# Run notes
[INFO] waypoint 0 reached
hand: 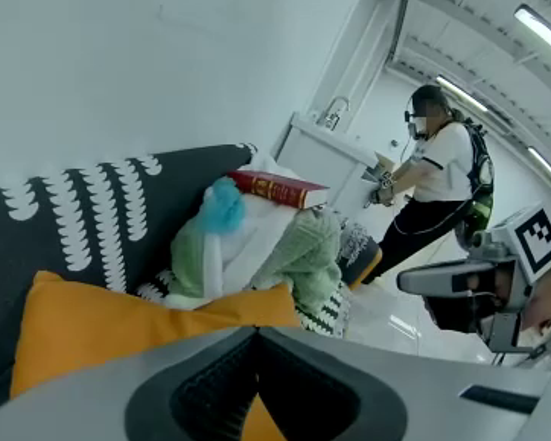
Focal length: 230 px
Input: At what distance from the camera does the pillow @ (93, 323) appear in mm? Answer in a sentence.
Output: It's 243 millimeters away.
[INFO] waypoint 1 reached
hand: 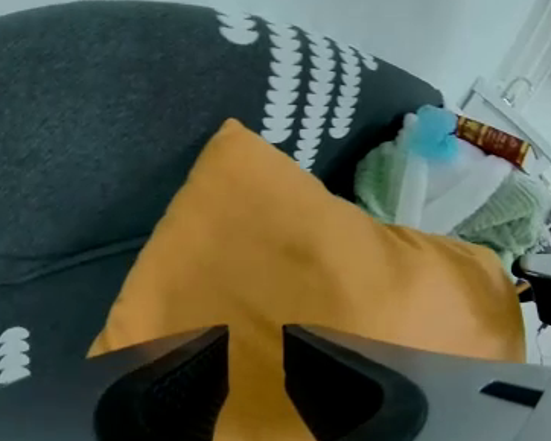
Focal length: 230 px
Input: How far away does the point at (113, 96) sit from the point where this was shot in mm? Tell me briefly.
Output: Roughly 172 millimeters from the viewpoint.
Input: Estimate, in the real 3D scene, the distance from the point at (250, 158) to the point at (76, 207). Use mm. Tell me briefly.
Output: 207 millimeters
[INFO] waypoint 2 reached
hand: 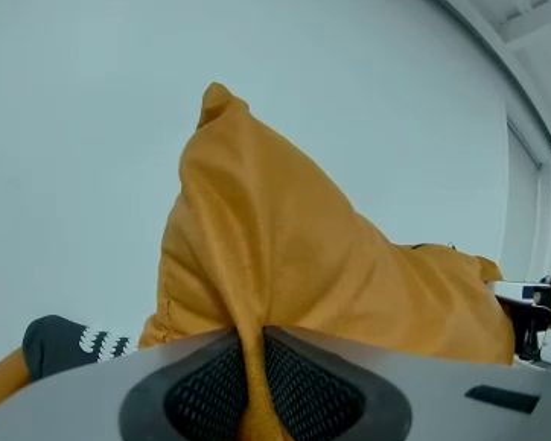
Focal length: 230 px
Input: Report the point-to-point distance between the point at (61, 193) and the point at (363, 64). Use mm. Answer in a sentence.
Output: They're about 1050 millimeters apart.
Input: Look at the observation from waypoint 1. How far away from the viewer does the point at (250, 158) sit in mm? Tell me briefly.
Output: Close to 216 millimeters.
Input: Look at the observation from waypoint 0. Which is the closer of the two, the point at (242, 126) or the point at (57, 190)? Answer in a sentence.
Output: I'd say the point at (57, 190).
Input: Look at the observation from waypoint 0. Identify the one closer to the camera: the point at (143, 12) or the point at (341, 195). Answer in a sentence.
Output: The point at (143, 12) is nearer the lens.
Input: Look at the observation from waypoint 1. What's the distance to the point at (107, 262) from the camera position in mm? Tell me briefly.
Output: About 269 millimeters.
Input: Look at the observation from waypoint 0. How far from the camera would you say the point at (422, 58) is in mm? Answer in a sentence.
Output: Its depth is about 2962 millimeters.
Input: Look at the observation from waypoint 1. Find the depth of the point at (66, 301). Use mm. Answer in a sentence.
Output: It's 224 millimeters away.
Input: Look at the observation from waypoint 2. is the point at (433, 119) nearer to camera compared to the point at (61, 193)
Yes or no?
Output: no
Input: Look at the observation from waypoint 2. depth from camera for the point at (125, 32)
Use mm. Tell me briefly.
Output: About 469 millimeters.
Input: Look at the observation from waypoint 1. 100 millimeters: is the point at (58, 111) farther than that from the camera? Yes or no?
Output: yes
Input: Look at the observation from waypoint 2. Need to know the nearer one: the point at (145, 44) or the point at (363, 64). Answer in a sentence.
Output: The point at (145, 44) is nearer the lens.
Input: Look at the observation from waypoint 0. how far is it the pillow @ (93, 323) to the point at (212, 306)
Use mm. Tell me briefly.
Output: About 201 millimeters, straight-line.
